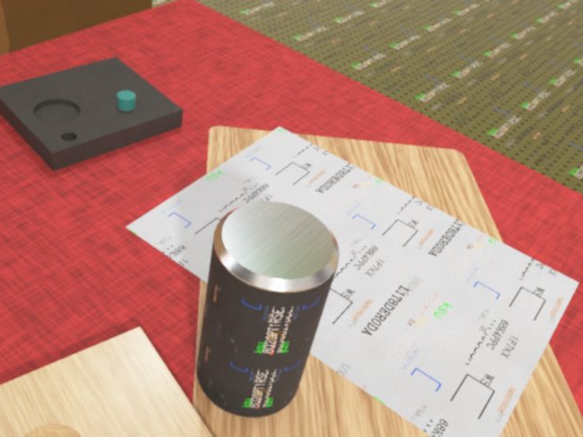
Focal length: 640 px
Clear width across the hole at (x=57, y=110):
0.04 m
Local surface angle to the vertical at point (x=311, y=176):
90 degrees
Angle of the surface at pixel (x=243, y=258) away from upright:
90 degrees
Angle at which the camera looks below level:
40 degrees
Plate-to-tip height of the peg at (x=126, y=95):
0.01 m
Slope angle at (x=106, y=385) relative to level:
0 degrees
